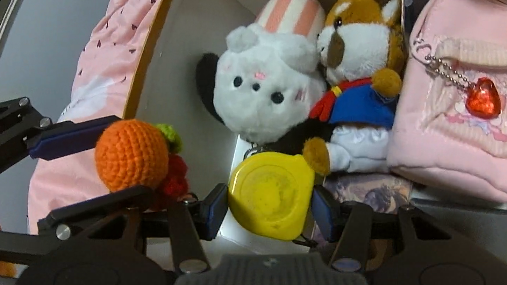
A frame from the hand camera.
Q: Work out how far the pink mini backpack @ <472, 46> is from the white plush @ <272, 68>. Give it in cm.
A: ~11 cm
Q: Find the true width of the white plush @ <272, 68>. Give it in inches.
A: ~3 in
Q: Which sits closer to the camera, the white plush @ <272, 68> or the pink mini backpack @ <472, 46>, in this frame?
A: the pink mini backpack
